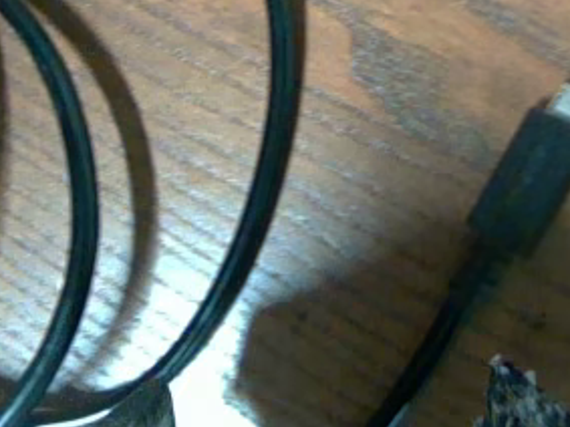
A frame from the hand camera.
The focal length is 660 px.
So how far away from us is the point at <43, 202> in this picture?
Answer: approximately 4.8 in
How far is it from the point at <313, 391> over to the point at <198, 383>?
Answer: approximately 0.8 in
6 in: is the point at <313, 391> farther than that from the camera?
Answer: no
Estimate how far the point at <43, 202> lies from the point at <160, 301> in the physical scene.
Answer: approximately 1.1 in
